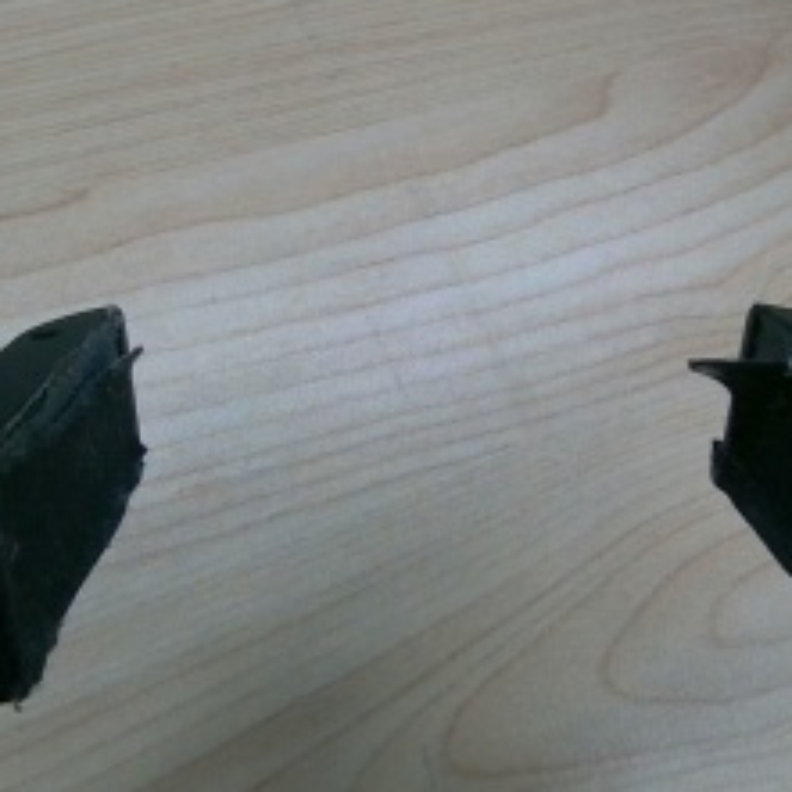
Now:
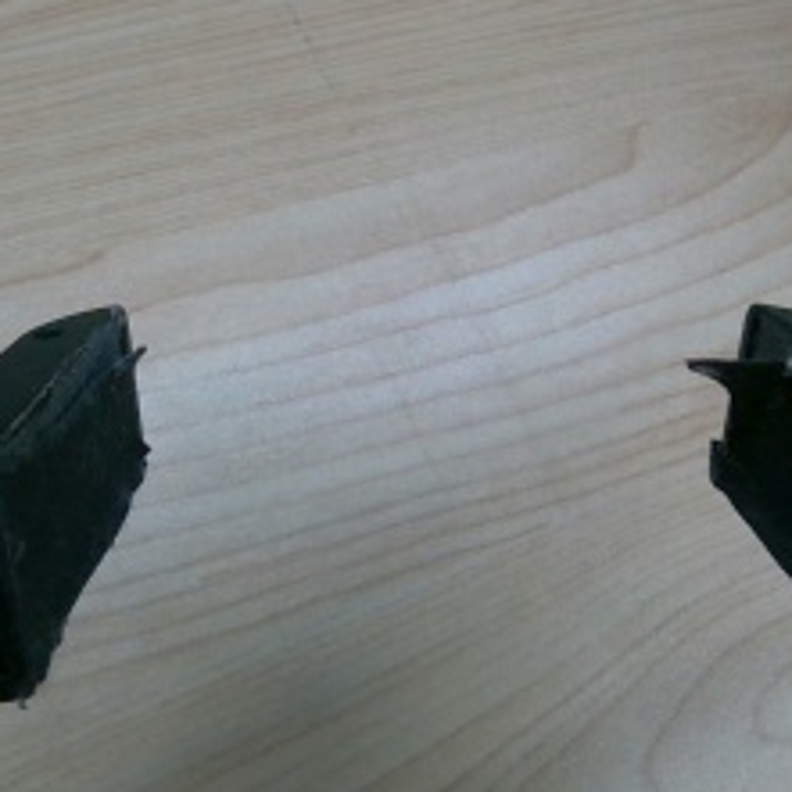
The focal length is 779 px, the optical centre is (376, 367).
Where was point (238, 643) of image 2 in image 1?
[211, 550]
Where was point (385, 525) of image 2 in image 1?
[355, 443]
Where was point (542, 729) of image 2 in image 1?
[504, 631]
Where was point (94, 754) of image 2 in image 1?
[73, 650]
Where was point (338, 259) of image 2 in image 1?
[315, 198]
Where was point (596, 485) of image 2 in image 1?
[562, 408]
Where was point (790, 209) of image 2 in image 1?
[759, 154]
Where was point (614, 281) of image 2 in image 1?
[584, 220]
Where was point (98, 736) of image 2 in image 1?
[76, 634]
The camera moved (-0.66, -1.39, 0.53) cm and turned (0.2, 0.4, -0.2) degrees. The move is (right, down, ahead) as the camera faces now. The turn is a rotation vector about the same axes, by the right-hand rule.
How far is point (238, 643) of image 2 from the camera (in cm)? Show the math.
Match in image 1: (211, 550)
Lens distortion: small
With the camera's turn undone = (211, 550) rotated by (-0.2, -0.4, 0.2) degrees = (205, 553)
Disparity in y = 553 - 643 = -90 px
Pixels from centre = 553 - 367 = 186 px
Depth = (focal length * move down - pixels from centre * move ahead) / disparity = (779 * (-1.39) - 186 * 0.53) / (-90) = (-1082.81 - 98.58) / (-90) = -1181.39 / (-90) = 13.1 cm
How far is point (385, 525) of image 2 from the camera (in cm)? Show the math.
Match in image 1: (355, 443)
Lens distortion: small
With the camera's turn undone = (355, 443) rotated by (-0.2, -0.4, 0.2) degrees = (349, 446)
Disparity in y = 446 - 525 = -79 px
Pixels from centre = 446 - 367 = 79 px
Depth = (focal length * move down - pixels from centre * move ahead) / disparity = (779 * (-1.39) - 79 * 0.53) / (-79) = (-1082.81 - 41.87) / (-79) = -1124.68 / (-79) = 14.2 cm
